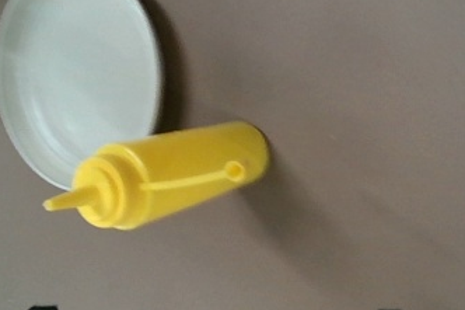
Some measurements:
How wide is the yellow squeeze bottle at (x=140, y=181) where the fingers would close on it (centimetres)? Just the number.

4.4

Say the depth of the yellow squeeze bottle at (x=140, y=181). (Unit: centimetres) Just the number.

28.4

